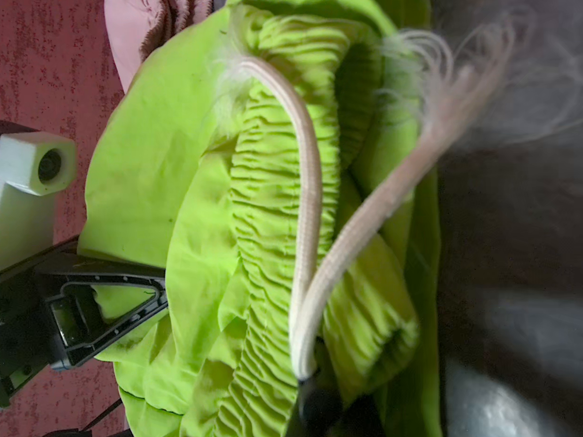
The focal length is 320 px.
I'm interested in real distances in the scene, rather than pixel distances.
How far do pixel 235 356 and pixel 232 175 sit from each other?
7.2 cm

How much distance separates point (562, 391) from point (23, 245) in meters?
0.277

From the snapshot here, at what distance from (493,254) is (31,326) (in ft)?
0.817

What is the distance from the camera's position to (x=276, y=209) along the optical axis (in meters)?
0.111

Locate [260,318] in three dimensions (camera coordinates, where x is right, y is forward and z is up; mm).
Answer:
(-10, 114, -32)

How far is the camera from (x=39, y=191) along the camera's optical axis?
0.207m

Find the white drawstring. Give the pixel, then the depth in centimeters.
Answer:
(310, 167), 9.6 centimeters

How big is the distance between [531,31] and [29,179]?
248 millimetres

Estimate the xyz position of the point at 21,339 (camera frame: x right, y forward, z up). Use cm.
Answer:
(-15.3, 20.6, -6.4)

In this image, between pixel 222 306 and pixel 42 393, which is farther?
pixel 42 393

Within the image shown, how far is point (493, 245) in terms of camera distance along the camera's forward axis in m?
0.088

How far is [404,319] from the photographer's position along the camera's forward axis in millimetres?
82

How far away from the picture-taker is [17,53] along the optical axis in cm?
60.5

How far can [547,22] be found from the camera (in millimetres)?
73

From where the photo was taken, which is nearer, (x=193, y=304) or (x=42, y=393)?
(x=193, y=304)

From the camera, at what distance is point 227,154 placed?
0.507ft

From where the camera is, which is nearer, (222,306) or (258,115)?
(258,115)

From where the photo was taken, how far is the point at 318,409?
0.074 metres
